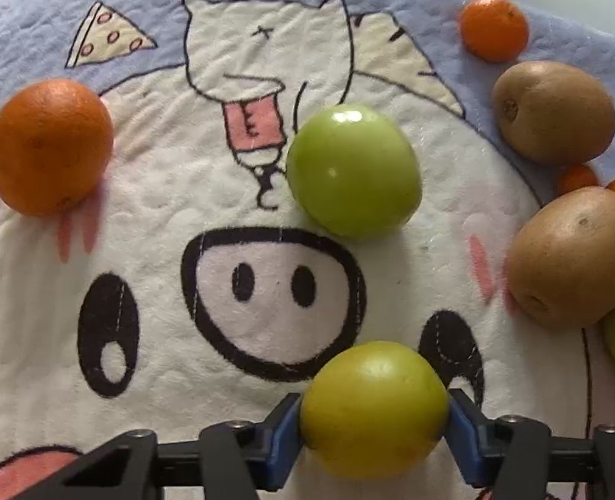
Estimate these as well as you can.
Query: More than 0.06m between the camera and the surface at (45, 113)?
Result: yes
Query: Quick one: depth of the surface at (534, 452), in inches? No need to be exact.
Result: It's roughly 3in from the lens.
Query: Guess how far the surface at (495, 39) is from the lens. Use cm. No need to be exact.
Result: Roughly 22cm.
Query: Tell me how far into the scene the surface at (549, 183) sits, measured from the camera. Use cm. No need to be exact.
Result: I'd say 21cm.
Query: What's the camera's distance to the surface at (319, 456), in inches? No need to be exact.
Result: I'd estimate 5in.
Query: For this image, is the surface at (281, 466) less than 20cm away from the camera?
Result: yes
